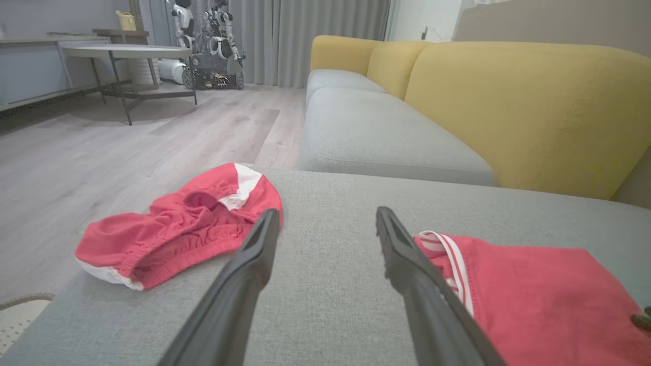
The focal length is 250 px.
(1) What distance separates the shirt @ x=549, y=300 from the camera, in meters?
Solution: The shirt @ x=549, y=300 sits about 0.211 meters away.
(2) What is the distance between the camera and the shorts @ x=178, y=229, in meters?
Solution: Around 0.268 meters.
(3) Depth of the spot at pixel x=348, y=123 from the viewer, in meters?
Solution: The spot at pixel x=348, y=123 sits about 0.831 meters away.
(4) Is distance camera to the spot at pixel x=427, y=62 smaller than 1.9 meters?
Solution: Yes.
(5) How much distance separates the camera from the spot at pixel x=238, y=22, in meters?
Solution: Depth: 3.157 meters.
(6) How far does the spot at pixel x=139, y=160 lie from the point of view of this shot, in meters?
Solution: The camera is 1.230 meters from the spot at pixel x=139, y=160.
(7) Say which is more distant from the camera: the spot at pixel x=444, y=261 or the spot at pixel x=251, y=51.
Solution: The spot at pixel x=251, y=51 is the more distant one.
